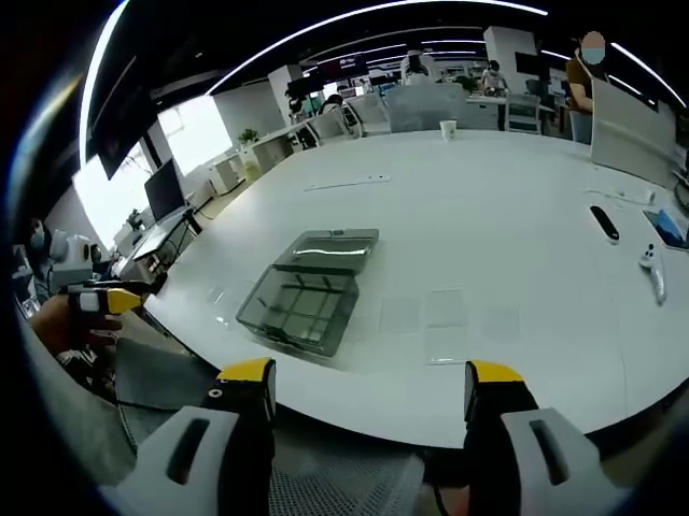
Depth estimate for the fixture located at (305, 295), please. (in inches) 14.3 inches
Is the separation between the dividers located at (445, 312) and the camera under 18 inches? yes
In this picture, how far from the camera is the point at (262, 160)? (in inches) 146.3 inches
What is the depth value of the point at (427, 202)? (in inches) 18.6 inches
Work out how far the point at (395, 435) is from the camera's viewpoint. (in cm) 18.3 centimeters
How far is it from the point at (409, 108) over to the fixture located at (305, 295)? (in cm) 117.4 centimeters
